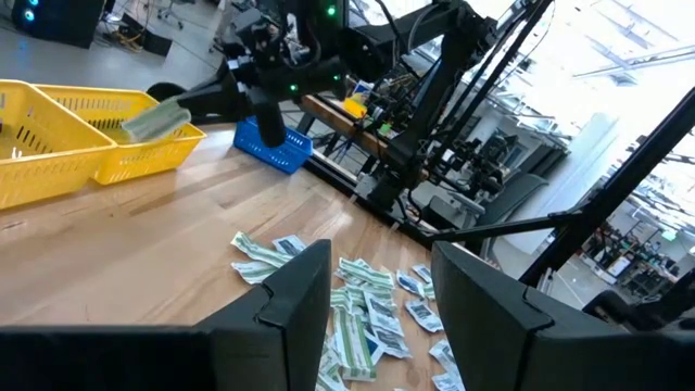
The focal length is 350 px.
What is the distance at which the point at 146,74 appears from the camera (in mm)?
3052

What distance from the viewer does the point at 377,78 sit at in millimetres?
481

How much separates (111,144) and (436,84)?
53.4cm

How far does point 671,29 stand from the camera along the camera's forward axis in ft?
11.049

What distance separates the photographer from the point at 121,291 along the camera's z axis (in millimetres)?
270

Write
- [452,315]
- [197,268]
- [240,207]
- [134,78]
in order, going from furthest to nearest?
[134,78] → [240,207] → [197,268] → [452,315]

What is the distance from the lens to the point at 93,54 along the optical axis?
279.4 centimetres

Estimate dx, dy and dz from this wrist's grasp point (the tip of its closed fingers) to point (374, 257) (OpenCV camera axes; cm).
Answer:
(3.0, 7.7, 46.5)

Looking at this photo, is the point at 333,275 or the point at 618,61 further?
the point at 618,61

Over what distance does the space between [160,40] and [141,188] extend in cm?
387.6

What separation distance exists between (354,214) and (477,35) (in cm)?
38.0

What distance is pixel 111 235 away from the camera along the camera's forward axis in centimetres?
31.3

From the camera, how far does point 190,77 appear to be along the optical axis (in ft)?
12.031

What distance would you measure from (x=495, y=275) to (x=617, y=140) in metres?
4.204

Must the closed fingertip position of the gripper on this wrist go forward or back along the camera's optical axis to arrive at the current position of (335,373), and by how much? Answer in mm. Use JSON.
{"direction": "forward", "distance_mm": 204}

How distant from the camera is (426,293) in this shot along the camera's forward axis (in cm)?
56.0

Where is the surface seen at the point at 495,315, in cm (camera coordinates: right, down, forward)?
(2.8, 2.2, 6.7)

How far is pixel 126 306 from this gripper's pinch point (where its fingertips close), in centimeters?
24.2

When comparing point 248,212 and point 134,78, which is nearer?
point 248,212

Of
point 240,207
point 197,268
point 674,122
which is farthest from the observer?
point 674,122

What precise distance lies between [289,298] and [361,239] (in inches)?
21.24

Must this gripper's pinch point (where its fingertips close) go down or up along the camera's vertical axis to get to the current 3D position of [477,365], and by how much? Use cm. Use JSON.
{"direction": "down", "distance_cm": 1.7}

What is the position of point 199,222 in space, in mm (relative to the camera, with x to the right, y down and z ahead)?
(-171, 26, 400)

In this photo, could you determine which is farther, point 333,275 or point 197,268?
point 333,275

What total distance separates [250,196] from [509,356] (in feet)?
1.615

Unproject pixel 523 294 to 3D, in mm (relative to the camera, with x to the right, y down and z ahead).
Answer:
(35, 19, 70)

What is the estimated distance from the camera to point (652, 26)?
3472 millimetres
